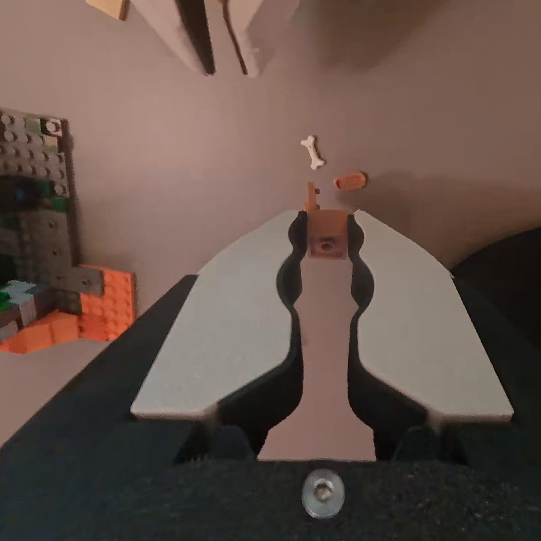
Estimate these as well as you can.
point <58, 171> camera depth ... 20.8 centimetres
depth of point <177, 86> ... 17.6 centimetres
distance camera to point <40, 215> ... 22.2 centimetres
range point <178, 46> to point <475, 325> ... 10.9 centimetres
